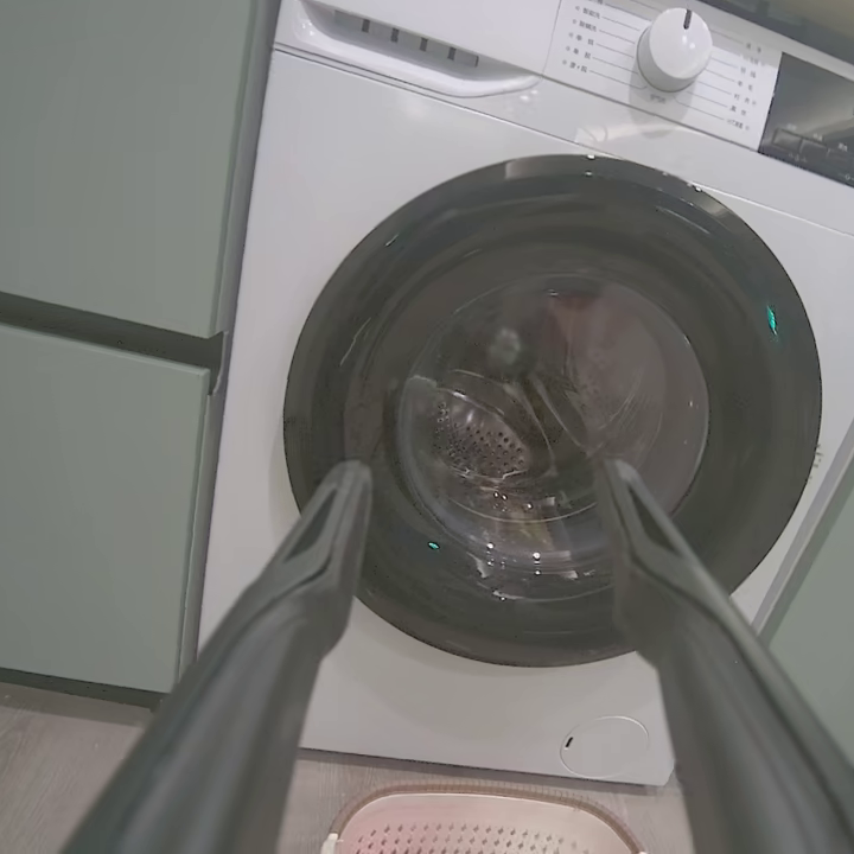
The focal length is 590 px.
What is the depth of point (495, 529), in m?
0.62
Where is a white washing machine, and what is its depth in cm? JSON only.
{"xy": [600, 199], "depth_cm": 46.8}
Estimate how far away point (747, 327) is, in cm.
51.4
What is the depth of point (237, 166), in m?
0.45
